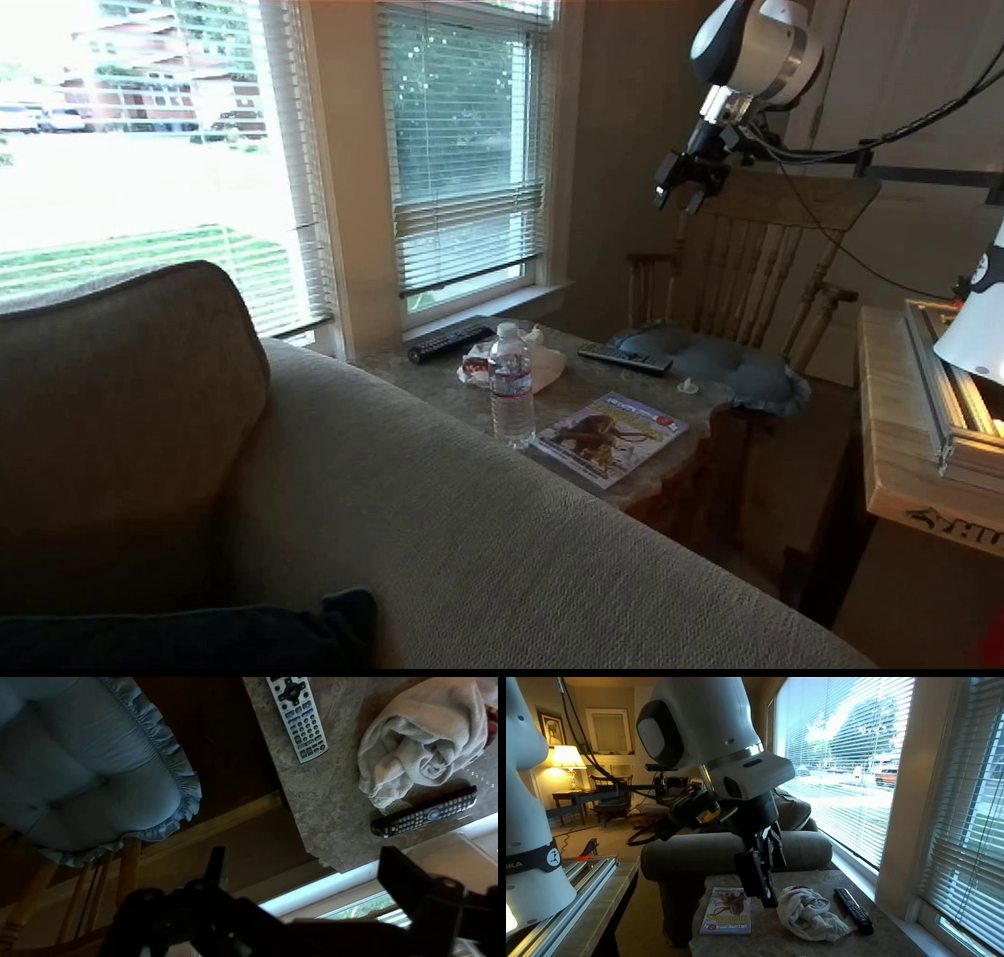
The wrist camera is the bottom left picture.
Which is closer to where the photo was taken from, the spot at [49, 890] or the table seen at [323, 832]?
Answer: The table seen at [323, 832]
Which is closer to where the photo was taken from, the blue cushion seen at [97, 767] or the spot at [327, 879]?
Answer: The blue cushion seen at [97, 767]
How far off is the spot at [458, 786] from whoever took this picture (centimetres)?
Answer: 57.2 cm
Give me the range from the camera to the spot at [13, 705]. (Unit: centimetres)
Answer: 46.6 cm
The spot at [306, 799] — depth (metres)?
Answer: 0.522 m
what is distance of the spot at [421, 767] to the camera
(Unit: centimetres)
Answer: 46.2 cm
